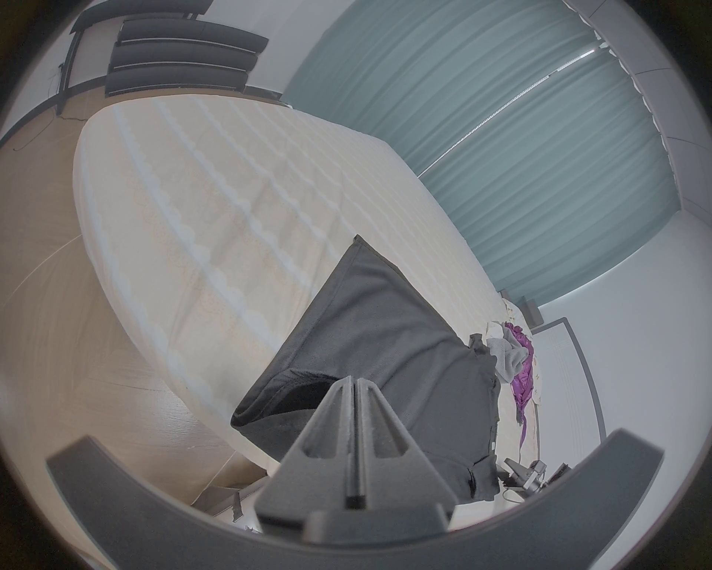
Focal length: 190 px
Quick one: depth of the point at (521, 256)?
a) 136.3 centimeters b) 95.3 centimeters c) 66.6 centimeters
a
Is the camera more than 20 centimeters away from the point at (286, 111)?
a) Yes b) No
a
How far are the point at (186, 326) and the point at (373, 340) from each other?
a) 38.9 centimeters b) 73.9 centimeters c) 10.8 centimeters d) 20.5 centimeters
d
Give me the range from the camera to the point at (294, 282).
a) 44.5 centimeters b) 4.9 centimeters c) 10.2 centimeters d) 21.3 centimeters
d
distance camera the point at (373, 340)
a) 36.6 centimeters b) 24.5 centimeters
b
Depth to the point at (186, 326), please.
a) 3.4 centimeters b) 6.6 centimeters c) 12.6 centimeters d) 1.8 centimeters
c
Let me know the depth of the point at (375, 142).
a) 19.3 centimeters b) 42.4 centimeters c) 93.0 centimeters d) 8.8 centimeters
c
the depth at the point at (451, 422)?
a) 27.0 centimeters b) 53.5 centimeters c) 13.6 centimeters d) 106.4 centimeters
a
